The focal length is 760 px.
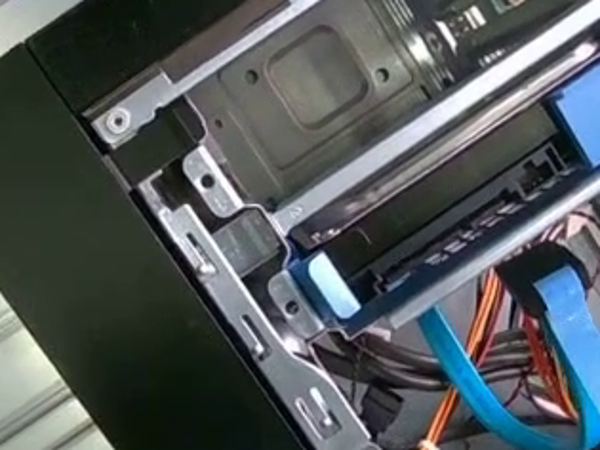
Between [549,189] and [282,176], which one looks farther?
[282,176]

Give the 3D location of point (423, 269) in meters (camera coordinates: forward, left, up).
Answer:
(0.200, -0.032, -0.012)

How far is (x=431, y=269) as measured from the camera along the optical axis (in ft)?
0.656

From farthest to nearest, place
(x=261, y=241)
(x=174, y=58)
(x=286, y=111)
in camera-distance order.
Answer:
1. (x=286, y=111)
2. (x=261, y=241)
3. (x=174, y=58)

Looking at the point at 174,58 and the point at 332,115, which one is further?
the point at 332,115

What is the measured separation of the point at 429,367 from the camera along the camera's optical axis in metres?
0.286

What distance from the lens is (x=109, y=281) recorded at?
0.167 m

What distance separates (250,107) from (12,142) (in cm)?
19.0

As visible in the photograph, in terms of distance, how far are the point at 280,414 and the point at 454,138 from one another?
0.271ft

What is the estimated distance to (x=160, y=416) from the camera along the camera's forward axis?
0.171 metres

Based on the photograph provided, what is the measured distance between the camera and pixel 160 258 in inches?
6.60

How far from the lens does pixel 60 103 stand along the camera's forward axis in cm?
16.3

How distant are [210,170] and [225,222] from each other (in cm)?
1.5

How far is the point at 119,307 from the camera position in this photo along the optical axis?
0.550 ft

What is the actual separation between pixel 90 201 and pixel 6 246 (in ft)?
0.071

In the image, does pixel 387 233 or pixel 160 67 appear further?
pixel 387 233

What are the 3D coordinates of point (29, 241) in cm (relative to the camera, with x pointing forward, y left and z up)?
(16.5, 6.0, -0.4)

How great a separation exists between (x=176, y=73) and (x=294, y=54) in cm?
18.2

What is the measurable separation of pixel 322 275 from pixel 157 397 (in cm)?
4.9

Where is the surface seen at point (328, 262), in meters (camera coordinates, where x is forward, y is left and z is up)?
(0.186, -0.007, -0.009)

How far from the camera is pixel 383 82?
1.149 ft

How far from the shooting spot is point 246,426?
0.566 ft

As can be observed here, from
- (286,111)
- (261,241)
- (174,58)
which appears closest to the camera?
(174,58)
